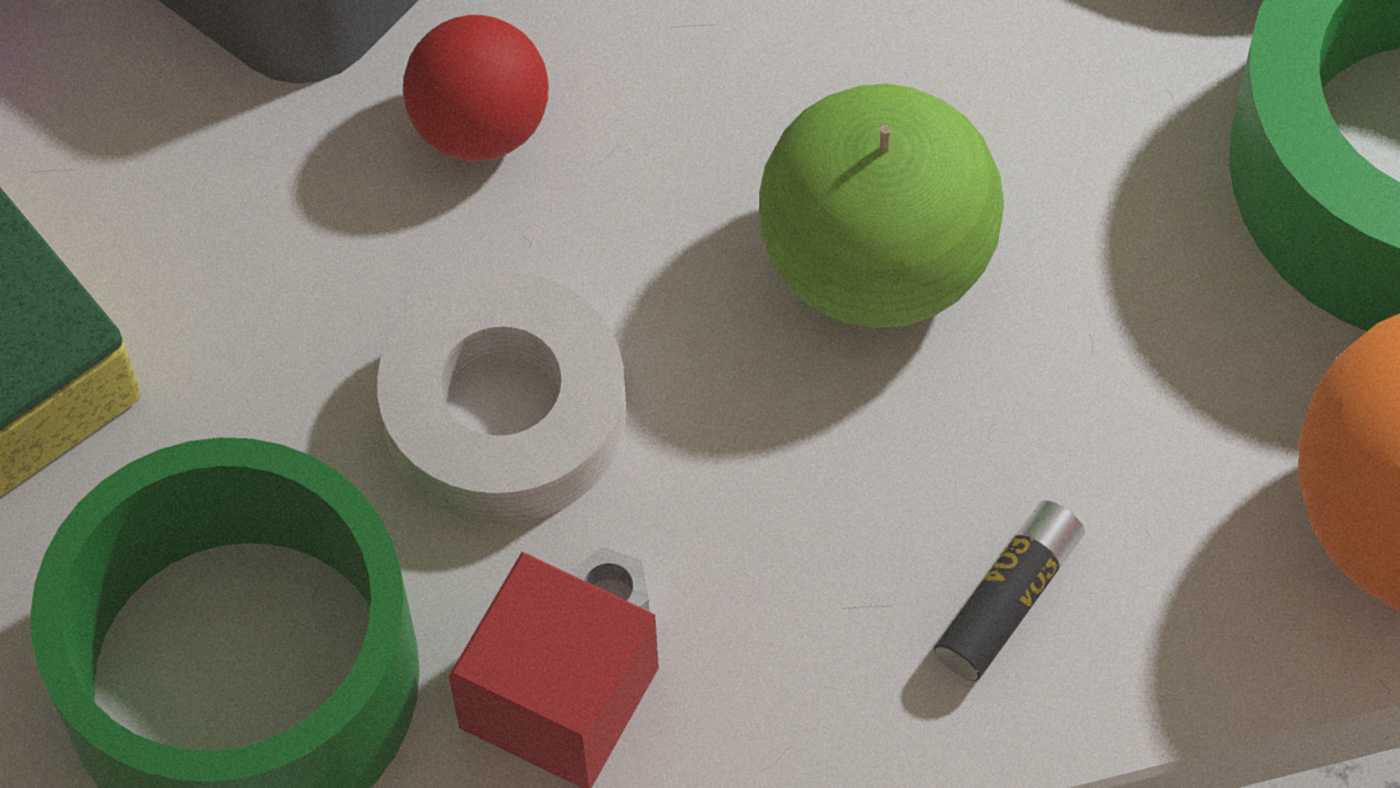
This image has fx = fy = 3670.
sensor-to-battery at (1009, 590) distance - 0.937m
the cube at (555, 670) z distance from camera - 0.904m
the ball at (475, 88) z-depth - 0.979m
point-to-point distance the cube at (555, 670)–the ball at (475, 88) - 0.169m
